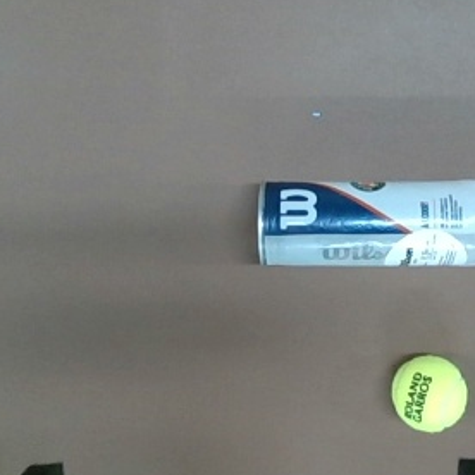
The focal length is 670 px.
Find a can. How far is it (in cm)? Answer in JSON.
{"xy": [312, 224], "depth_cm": 55.0}
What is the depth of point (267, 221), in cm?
55.0
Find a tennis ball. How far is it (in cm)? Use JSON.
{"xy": [427, 389], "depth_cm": 59.2}
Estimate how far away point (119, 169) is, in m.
0.62
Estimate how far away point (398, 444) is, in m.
0.67
